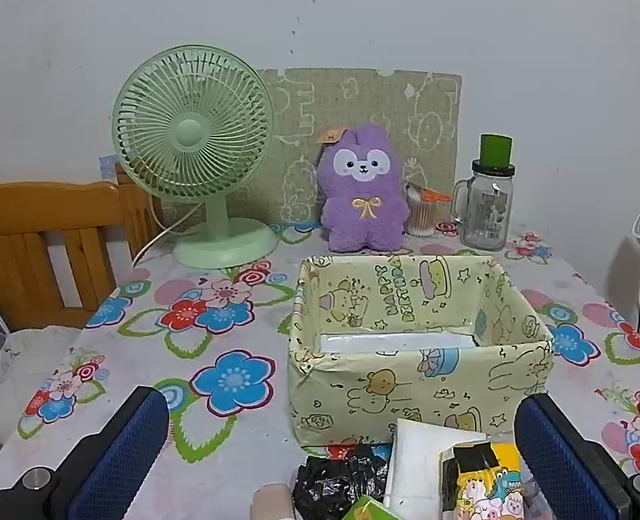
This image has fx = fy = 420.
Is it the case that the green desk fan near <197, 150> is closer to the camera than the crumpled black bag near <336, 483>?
no
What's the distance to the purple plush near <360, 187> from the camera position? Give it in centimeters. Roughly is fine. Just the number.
64
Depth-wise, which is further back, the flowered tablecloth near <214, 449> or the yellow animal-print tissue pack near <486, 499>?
flowered tablecloth
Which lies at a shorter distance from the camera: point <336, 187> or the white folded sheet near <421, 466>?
white folded sheet near <421, 466>
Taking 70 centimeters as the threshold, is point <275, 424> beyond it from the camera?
no
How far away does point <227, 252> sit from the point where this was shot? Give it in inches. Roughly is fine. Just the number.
25
